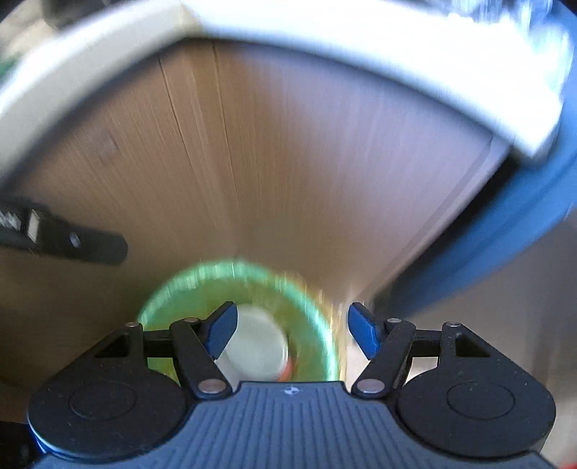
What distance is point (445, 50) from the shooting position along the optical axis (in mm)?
170

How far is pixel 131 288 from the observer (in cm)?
42.1

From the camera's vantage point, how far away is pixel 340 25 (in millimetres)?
199

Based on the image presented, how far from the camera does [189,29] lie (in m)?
0.257

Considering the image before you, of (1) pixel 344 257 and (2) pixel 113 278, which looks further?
(1) pixel 344 257

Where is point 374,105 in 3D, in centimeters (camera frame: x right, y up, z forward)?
(10.0, 16.3, 28.1)

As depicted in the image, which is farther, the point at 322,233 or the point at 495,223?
the point at 322,233

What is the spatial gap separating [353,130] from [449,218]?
0.213m

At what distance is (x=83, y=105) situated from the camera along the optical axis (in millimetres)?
202

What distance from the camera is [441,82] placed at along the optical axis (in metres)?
0.205

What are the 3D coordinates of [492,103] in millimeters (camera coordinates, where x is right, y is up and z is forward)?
(205, 140, 188)

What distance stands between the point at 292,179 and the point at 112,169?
0.974 feet

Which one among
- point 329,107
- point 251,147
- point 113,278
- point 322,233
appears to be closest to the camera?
point 329,107

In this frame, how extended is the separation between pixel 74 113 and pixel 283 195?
0.391 m

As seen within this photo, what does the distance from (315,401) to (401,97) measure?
0.308 m

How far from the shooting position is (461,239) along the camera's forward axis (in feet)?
1.404

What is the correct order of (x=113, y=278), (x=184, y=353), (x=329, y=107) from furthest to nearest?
1. (x=113, y=278)
2. (x=329, y=107)
3. (x=184, y=353)

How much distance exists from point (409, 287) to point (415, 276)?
3.8 centimetres

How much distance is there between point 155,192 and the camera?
0.389 m

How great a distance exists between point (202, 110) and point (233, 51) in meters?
0.125

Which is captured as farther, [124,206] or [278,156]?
[278,156]

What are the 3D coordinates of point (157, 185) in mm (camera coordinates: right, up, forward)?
(-211, 90, 386)

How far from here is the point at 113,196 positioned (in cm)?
31.3
